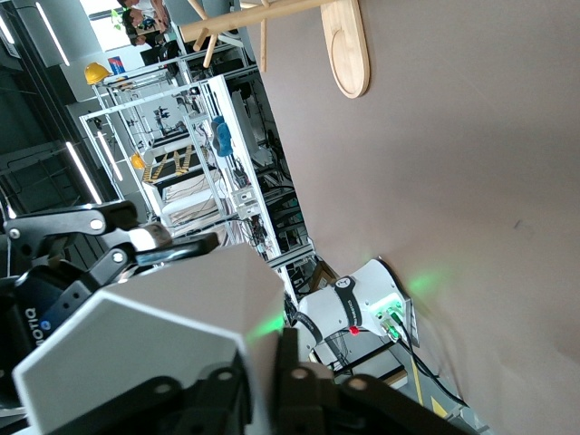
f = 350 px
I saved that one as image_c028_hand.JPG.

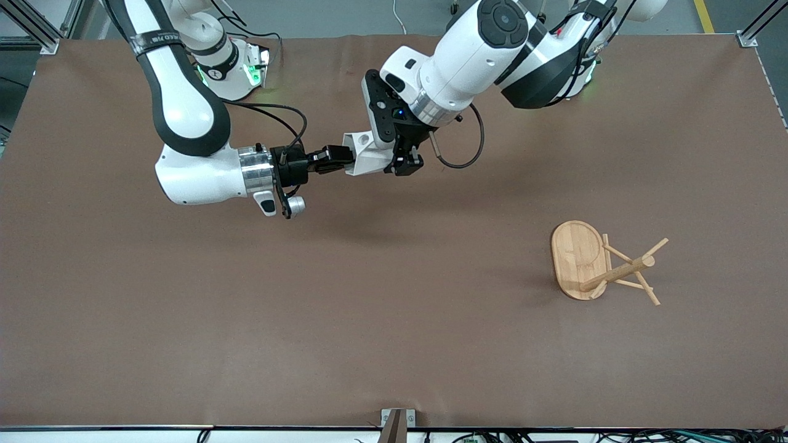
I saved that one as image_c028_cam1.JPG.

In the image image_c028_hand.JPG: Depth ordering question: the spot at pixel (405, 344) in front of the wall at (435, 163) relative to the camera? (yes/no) No.
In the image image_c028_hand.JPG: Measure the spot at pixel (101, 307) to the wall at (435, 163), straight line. 0.561 m.
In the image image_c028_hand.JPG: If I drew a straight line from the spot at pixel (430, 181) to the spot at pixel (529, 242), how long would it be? 0.195 m.
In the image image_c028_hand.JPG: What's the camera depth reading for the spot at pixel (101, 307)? 0.138 m.
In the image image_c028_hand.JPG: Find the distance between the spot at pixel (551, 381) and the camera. 0.511 m.
